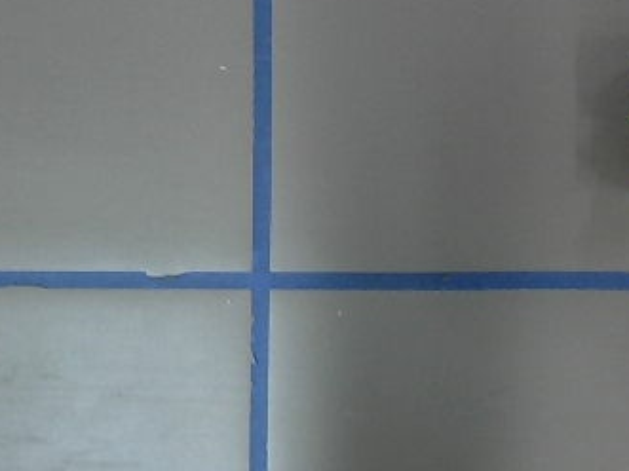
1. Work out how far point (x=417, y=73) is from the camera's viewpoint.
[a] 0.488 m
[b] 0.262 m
[a]
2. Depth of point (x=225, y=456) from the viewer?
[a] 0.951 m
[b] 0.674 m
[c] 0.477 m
[c]
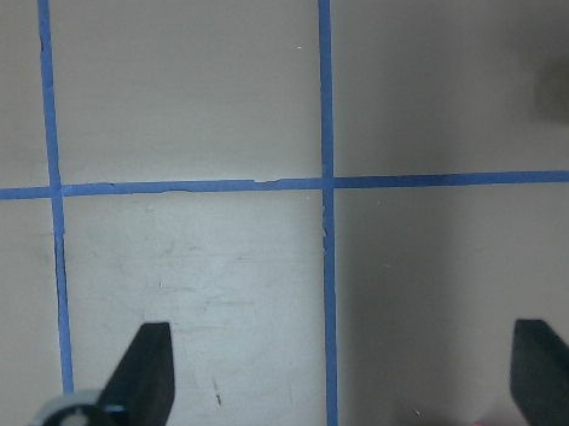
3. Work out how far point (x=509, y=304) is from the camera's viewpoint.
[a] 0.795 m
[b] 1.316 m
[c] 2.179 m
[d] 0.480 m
[d]
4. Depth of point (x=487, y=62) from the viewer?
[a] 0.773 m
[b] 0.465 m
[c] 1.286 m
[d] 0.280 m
[b]
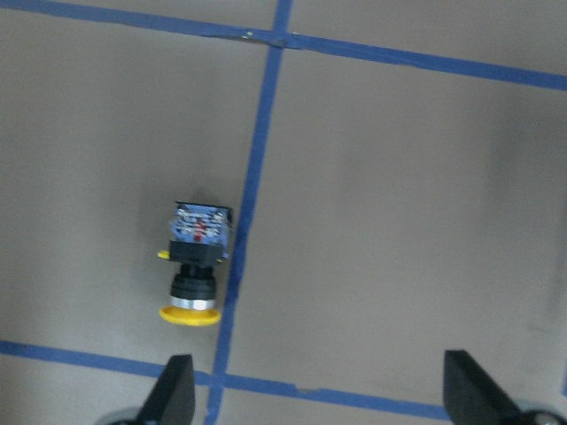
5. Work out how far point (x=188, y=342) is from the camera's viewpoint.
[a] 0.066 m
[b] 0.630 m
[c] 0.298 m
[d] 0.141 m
[c]
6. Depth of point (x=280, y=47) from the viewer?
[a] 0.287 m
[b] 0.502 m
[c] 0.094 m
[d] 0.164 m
[a]
